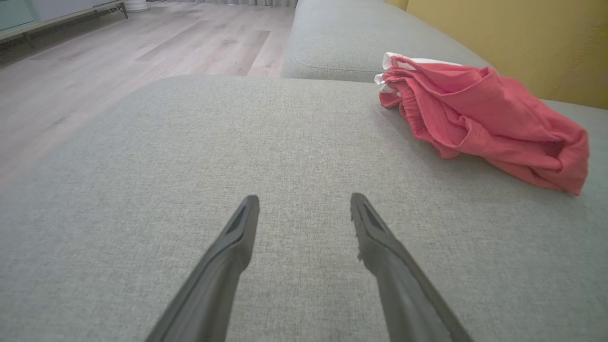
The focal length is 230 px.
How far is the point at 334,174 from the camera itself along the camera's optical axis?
196 mm

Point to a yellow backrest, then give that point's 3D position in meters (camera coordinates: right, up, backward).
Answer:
(523,38), at (0.549, 0.359, -0.548)

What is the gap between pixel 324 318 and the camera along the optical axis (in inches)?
4.96

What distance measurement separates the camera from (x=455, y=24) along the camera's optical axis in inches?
32.39

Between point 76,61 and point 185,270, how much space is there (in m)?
1.987

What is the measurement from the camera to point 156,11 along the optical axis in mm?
2478

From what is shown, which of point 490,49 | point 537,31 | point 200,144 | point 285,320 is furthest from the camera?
point 490,49

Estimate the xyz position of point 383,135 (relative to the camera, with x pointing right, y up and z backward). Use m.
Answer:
(0.081, 0.047, -0.238)

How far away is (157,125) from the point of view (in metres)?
0.250

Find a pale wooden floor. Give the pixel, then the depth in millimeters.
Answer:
(142, 47), 1579 millimeters

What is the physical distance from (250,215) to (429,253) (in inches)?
4.88

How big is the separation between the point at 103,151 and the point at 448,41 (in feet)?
2.885

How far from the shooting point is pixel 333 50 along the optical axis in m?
0.543

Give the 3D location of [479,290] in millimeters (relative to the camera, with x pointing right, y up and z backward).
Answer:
(107, -67, -136)

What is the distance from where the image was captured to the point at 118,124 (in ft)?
0.847

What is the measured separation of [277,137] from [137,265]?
15.2 centimetres

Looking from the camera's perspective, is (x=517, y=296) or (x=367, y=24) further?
(x=367, y=24)

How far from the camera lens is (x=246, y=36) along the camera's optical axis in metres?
1.883

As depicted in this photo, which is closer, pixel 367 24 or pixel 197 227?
pixel 197 227
